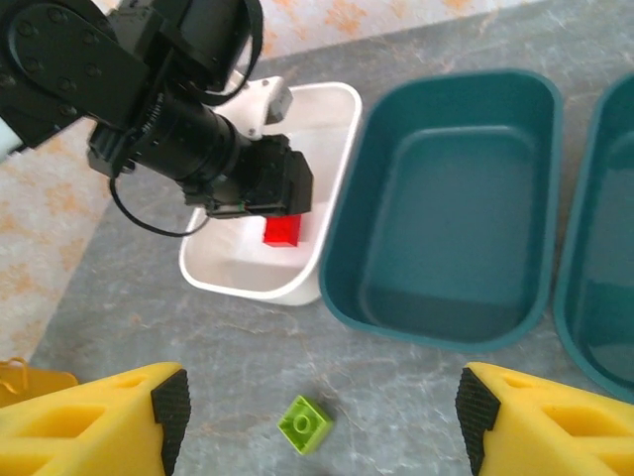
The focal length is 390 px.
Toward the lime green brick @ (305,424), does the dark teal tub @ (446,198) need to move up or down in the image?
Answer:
down
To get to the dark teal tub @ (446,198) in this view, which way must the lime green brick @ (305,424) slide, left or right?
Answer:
right
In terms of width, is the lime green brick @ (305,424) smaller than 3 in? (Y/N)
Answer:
Y
